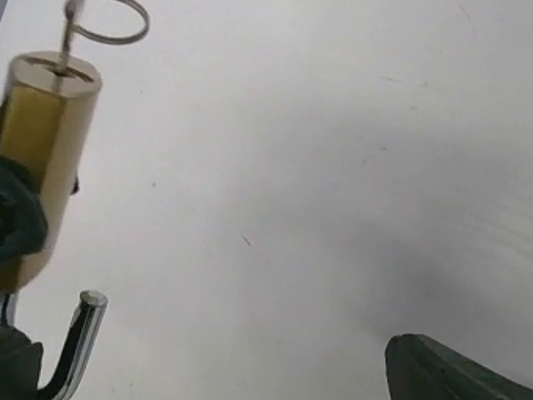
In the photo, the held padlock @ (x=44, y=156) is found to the left of the gripper.
